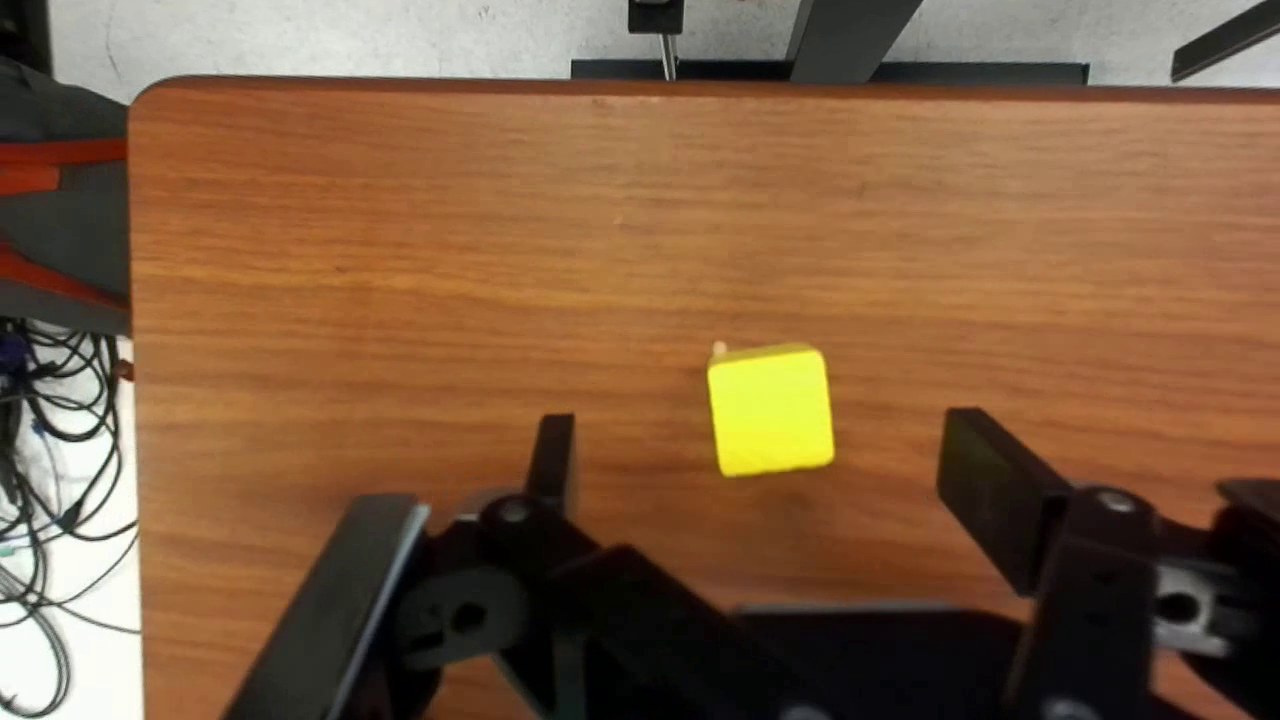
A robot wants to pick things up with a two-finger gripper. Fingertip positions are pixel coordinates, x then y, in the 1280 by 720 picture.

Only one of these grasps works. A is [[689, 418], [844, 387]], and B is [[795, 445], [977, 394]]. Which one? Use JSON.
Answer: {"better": "A", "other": "finger_hits_object"}

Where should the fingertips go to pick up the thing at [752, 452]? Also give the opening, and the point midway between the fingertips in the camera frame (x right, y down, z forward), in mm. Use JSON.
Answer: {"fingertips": [[676, 412], [861, 398]], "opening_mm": 52, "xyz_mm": [36, 13, 209]}

